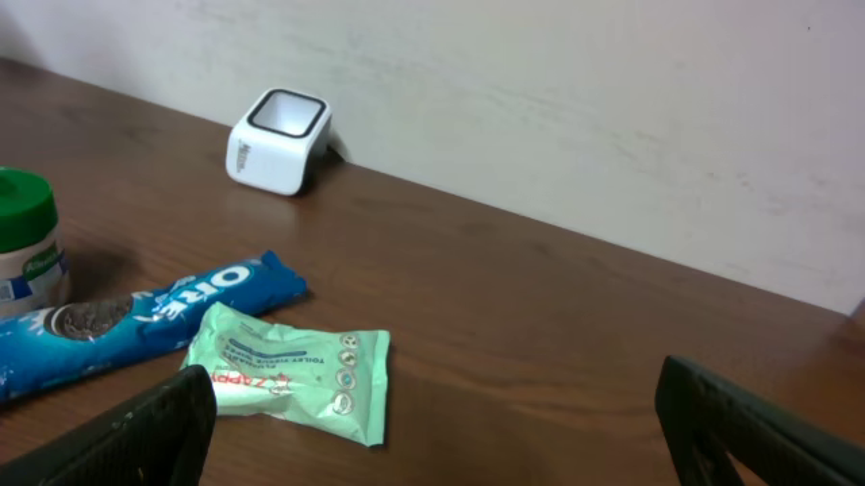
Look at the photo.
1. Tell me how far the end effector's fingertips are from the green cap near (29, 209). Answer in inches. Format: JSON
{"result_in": 10.9}
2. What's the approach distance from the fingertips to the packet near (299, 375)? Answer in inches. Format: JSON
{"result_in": 5.1}
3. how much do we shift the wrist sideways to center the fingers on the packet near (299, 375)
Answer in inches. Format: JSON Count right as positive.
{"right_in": -3.0}
